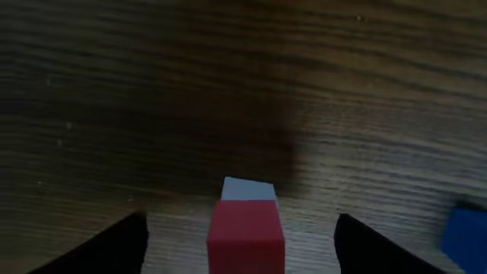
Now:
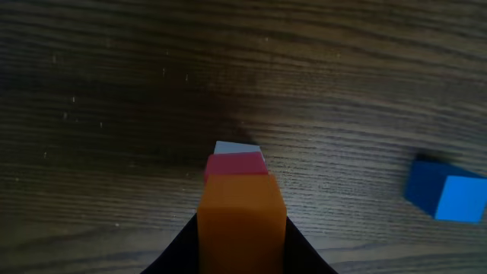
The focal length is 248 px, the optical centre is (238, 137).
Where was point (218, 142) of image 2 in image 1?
[226, 178]
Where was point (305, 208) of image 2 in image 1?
[321, 254]
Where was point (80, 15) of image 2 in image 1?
[78, 34]
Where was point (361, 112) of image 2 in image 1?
[392, 151]
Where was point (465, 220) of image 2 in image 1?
out of view
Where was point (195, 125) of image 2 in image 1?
[202, 158]
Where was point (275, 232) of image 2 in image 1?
moved
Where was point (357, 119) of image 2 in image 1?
[387, 158]
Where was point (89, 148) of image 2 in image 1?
[84, 179]
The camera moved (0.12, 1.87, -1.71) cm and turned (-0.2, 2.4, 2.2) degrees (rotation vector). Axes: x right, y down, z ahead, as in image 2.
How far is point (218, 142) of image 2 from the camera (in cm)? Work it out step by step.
In image 1: (226, 178)
Lens distortion: small
With the camera's turn undone = (226, 178) rotated by (0.2, -2.4, -2.2) degrees = (217, 178)
Disparity in y = 178 - 142 = 36 px
Pixels from centre = 178 - 137 = 41 px
Depth = (focal length × move down - pixels from centre × move ahead) / disparity = (248 × 1.87 - 41 × (-1.71)) / 36 = (463.76 - (-70.11)) / 36 = 533.87 / 36 = 14.8 cm
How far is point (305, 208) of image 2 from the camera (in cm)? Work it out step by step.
In image 1: (321, 254)
Lens distortion: small
With the camera's turn undone = (321, 254) rotated by (0.2, -2.4, -2.2) degrees = (314, 248)
Disparity in y = 248 - 208 = 40 px
Pixels from centre = 248 - 137 = 111 px
Depth = (focal length × move down - pixels from centre × move ahead) / disparity = (248 × 1.87 - 111 × (-1.71)) / 40 = (463.76 - (-189.81)) / 40 = 653.57 / 40 = 16.3 cm
